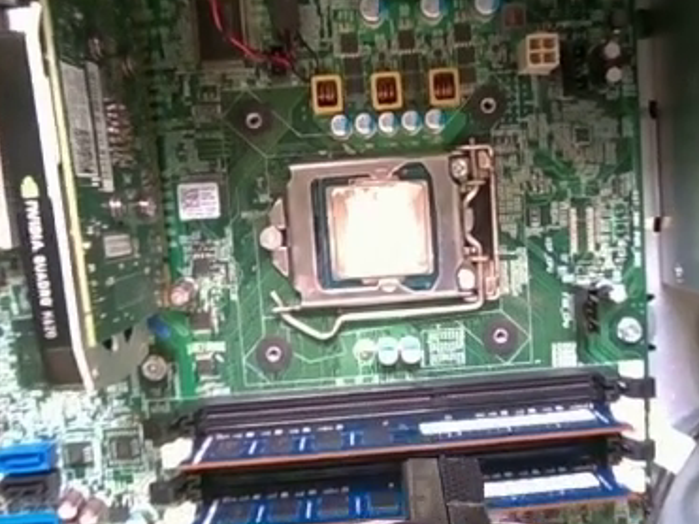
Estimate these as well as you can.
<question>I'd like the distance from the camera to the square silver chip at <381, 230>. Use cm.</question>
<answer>23.7</answer>
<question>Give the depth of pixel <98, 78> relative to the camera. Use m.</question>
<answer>0.192</answer>
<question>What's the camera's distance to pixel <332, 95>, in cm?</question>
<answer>23.3</answer>
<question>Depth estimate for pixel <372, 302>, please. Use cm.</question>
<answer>24.0</answer>
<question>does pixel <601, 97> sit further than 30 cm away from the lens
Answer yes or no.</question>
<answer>no</answer>
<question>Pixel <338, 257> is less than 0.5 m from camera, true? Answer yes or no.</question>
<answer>yes</answer>
